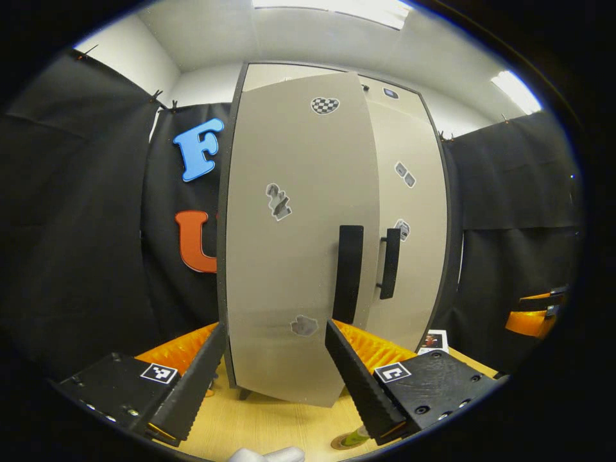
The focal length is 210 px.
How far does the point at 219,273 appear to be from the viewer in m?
0.333

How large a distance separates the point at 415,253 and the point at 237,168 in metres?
0.375

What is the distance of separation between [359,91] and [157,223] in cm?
93.9

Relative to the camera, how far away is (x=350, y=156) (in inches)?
10.58

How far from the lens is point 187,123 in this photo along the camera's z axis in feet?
2.581

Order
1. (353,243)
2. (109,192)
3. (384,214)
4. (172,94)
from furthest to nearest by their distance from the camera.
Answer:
1. (172,94)
2. (109,192)
3. (384,214)
4. (353,243)

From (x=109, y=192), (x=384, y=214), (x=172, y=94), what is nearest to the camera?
(x=384, y=214)

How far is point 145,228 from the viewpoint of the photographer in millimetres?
721

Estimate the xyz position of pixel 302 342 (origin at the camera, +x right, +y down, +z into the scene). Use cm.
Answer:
(-0.2, 21.1, 29.8)

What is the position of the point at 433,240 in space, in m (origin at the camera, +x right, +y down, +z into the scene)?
(0.271, 0.022, 0.381)

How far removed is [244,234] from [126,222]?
653 millimetres

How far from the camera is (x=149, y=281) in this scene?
2.384ft

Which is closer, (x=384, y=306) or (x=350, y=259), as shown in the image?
(x=350, y=259)

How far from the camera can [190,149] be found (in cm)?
80.0

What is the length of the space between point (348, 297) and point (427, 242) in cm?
22.9

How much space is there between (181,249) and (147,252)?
7.12 inches

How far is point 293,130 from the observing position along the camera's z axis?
293 mm

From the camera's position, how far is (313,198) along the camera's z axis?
0.287 metres

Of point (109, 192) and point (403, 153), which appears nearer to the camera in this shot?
point (403, 153)

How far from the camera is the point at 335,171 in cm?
27.6

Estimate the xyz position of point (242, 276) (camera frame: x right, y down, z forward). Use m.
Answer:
(-0.108, 0.086, 0.321)

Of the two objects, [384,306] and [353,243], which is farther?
[384,306]

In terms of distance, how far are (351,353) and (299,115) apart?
13.91 inches
